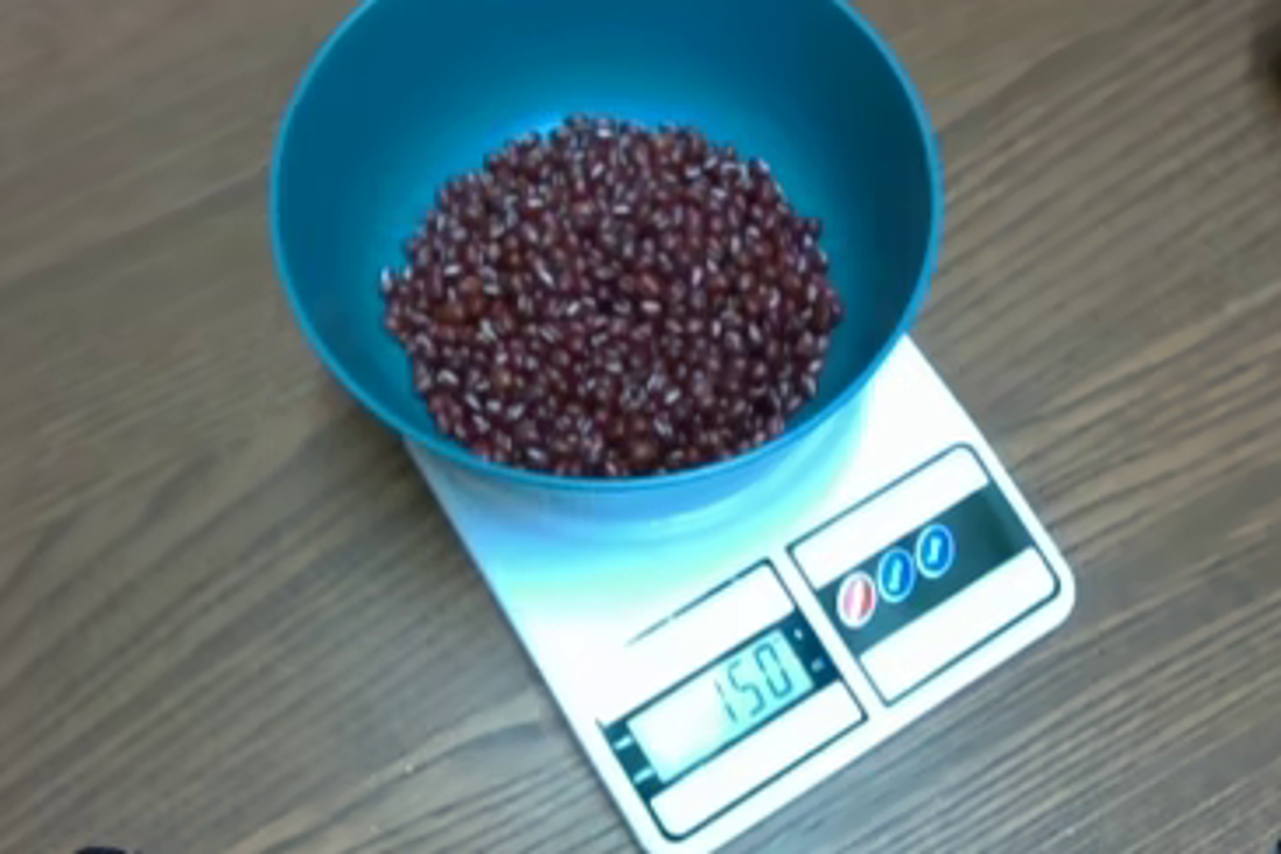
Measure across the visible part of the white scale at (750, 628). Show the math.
Real span ≈ 15.1 cm
Opposite edges: (541, 666), (964, 412)
Span in pixels = √((964 - 541)² + (666 - 412)²) = 493 px
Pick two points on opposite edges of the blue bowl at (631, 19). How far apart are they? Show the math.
Real span ≈ 16.7 cm
Opposite edges: (271, 204), (939, 204)
Span in pixels = 939 - 271 = 668 px
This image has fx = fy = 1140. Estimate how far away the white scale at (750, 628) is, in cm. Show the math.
Distance from the camera = focal length · real span / span in pixels = 1140 · 15.1 / 493 = 34.9 cm
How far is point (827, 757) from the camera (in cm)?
32.6
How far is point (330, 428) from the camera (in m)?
0.369
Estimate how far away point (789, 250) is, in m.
0.339
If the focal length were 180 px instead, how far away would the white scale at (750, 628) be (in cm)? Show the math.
Distance from the camera = focal length · real span / span in pixels = 180 · 15.1 / 493 = 5.5 cm
